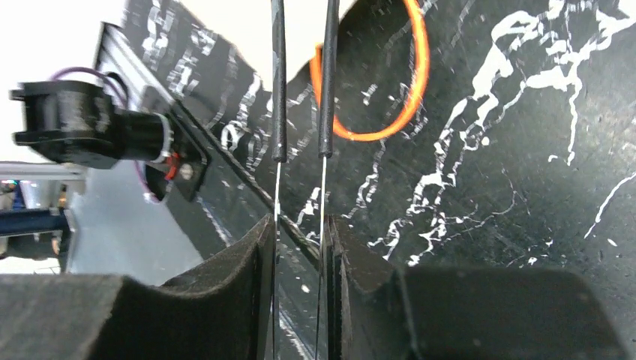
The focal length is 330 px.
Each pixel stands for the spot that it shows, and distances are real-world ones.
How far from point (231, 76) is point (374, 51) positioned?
177 millimetres

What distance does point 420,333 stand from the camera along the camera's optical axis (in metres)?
0.04

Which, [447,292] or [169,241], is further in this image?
[169,241]

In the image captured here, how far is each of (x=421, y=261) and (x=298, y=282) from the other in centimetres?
11.7

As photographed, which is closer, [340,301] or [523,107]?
[340,301]

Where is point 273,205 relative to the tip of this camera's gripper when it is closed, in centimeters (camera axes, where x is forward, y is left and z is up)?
(16.5, 3.5, -0.5)

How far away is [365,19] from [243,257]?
0.22m

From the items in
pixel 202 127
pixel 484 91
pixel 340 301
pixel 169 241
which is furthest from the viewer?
pixel 169 241

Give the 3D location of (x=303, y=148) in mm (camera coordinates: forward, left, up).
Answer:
(288, 13, 31)

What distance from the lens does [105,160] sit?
0.36 metres

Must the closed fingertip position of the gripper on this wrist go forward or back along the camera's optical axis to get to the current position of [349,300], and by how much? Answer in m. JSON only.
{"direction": "back", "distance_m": 0.082}

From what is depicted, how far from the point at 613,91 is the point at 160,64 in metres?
0.49

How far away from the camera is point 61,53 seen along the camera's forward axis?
59.0 centimetres

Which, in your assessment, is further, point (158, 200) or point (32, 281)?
point (158, 200)

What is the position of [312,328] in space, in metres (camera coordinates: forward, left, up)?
(0.282, 0.005, -0.126)

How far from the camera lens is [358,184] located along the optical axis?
25.4cm

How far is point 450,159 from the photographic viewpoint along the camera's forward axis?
0.689 feet

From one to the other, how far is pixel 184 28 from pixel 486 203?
1.348ft

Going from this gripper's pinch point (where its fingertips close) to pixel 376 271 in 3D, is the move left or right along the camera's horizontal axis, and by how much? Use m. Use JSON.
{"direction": "right", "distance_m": 0.023}

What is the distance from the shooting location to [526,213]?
184mm

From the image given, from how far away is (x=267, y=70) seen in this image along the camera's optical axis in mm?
318

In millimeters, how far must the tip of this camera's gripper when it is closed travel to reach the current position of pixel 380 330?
99

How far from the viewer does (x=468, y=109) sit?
203 millimetres

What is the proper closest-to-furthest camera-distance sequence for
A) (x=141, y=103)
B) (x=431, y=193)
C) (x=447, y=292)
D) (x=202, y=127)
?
(x=447, y=292) → (x=431, y=193) → (x=202, y=127) → (x=141, y=103)

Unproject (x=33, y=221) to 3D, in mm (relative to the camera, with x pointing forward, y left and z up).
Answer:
(703, 623, -84)

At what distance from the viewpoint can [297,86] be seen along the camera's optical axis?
0.29m

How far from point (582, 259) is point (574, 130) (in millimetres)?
67
